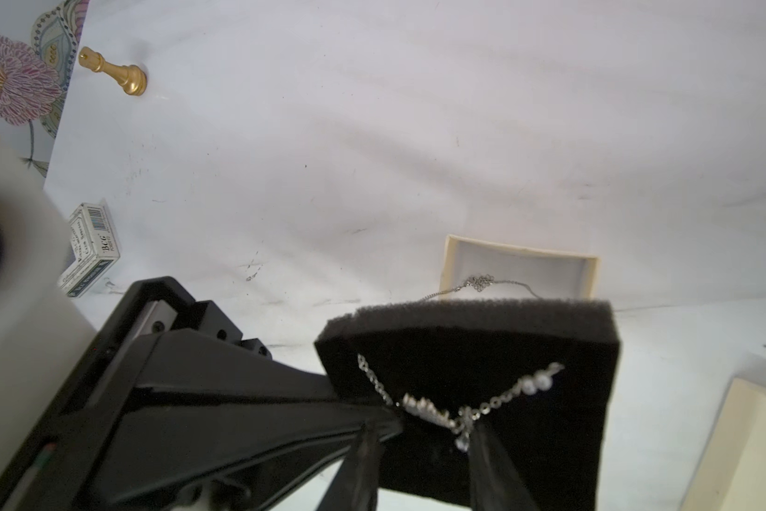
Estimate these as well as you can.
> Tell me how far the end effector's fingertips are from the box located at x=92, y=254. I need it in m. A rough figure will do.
0.43m
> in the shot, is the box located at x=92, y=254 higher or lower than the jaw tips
higher
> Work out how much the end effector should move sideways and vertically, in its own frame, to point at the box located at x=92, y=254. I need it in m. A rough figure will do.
0.35m to the left, 0.05m down
